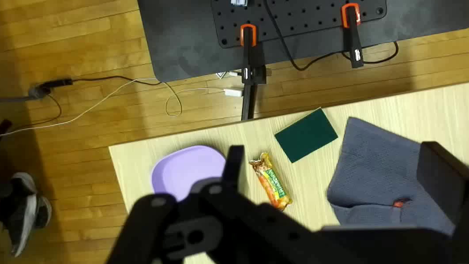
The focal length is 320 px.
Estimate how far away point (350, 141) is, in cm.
64.5
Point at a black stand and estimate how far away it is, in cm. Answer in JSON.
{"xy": [176, 31], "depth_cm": 62.5}
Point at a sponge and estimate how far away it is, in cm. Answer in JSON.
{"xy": [306, 136], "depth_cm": 64.3}
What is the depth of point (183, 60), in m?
0.634
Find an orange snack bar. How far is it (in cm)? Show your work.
Position in the image: (271, 182)
Edge pixels: (258, 157), (285, 208)
Span in pixels = √((285 − 258)² + (208 − 157)²) = 58 px
Physical span ≈ 12.1 cm
Distance = focal length × physical span / span in pixels = 320 × 12.1 / 58 = 66.8 cm
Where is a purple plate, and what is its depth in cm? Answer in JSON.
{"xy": [187, 169], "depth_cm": 71.0}
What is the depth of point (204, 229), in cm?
10.6
